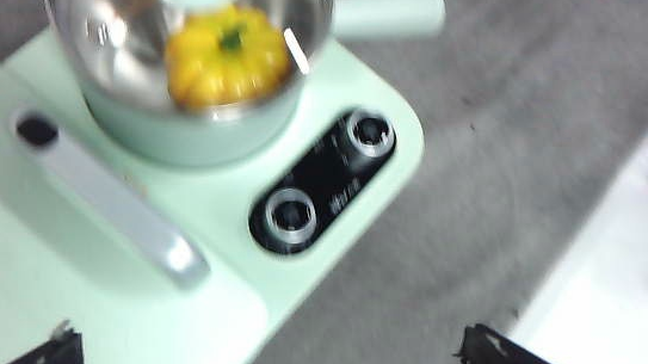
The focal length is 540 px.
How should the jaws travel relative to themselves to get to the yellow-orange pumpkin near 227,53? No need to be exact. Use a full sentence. Your fingertips get to the yellow-orange pumpkin near 227,53 if you move the hand 3 cm to the left, 5 cm up and 23 cm forward.
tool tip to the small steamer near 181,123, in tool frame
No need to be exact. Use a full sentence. The move that takes the tool tip to the small steamer near 181,123, in its own frame, is 5 cm to the left, 2 cm up and 18 cm forward.
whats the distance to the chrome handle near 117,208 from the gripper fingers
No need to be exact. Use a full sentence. From the end effector fingertips to the chrome handle near 117,208 it is 18 cm.
